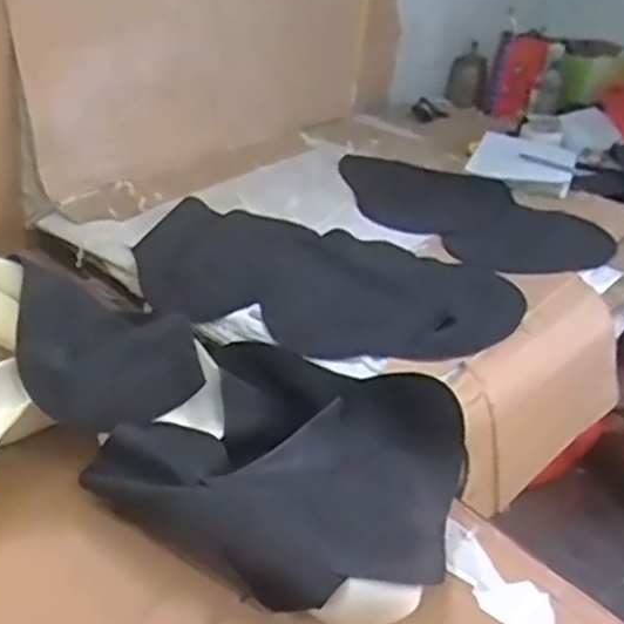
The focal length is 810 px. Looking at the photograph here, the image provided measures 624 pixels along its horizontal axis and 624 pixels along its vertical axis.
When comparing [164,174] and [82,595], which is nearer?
[82,595]

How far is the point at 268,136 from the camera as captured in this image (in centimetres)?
166.1

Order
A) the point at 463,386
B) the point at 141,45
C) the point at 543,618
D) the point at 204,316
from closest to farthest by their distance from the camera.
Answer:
the point at 543,618, the point at 463,386, the point at 204,316, the point at 141,45

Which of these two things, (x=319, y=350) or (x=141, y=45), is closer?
(x=319, y=350)

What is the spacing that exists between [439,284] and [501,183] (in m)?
0.46

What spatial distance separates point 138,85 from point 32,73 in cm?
19.0

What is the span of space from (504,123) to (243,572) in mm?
1508

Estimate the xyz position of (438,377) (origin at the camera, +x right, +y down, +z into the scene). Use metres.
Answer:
(0.156, 0.082, 1.010)

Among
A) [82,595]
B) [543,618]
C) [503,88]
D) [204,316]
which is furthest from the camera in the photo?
[503,88]

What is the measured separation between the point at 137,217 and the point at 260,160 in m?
0.40

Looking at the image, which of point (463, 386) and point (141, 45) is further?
point (141, 45)

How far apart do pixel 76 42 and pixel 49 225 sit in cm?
33.5

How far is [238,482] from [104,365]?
213 mm

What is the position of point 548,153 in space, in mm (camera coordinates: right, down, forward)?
(489, -328, 1731)

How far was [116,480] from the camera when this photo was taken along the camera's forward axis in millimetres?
840

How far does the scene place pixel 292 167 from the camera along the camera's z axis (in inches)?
59.12

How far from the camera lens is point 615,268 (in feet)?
4.50

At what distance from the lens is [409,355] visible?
1065mm

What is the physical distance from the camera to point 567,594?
2.914 ft

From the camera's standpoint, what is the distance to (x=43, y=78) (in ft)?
4.53

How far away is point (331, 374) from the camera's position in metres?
1.01

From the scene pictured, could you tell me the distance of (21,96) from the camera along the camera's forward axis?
1241 mm

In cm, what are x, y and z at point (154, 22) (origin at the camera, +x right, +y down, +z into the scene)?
(-27.7, -50.3, 142.6)
